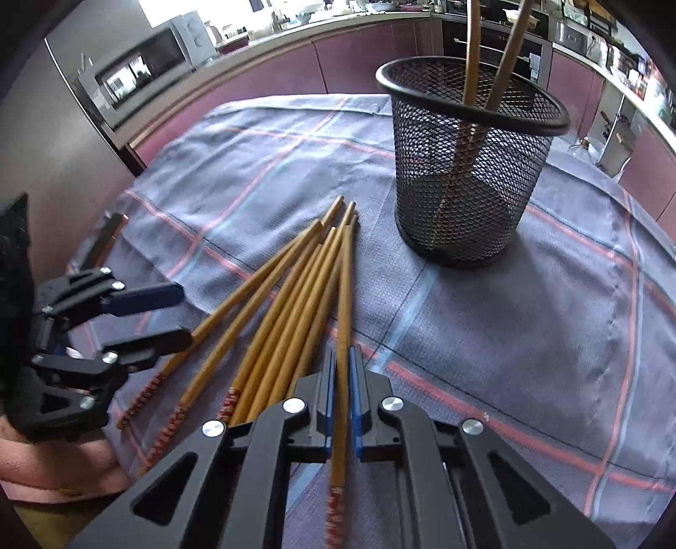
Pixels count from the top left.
(1) Work out how far the point at <337, 107> is from the camera's viewpoint. [mm]
Solution: 251 mm
(2) What's the length of the vector from the point at <446, 457> to the point at <313, 145> (mm)?
Solution: 258 mm
(3) Report the depth value at the point at <155, 118>. [mm]
Solution: 406 mm
(4) What distance separates the point at <208, 418> from the camera (mm)?
Solution: 128 mm
(5) Which lies at a shorter distance from the camera: the point at <313, 145> or the point at <387, 357>?
Solution: The point at <387, 357>
(6) Tell me how far into the scene the point at <446, 457> sits, measured from the camera. [mm]
Solution: 64 mm
(7) What depth would a depth sensor at the camera report for the point at <243, 122> (mm)?
Solution: 284 mm
